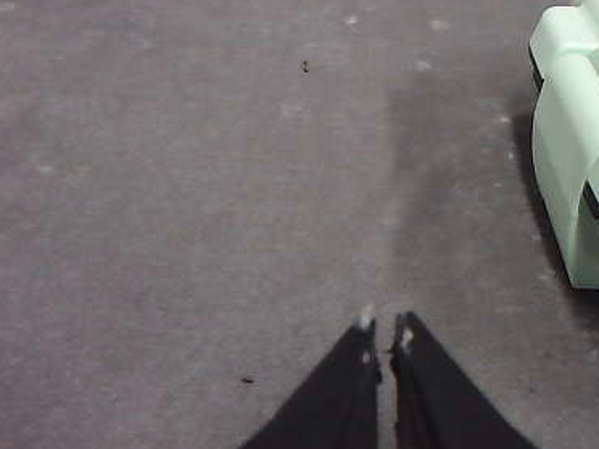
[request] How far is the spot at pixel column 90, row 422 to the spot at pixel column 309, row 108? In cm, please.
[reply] 21.9 cm
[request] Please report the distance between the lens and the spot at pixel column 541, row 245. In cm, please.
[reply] 32.2 cm
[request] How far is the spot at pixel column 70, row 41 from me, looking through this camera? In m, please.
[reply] 0.477 m
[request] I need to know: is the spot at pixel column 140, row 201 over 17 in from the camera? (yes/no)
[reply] no
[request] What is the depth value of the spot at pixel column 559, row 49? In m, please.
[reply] 0.312 m
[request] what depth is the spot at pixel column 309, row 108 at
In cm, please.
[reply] 41.6 cm
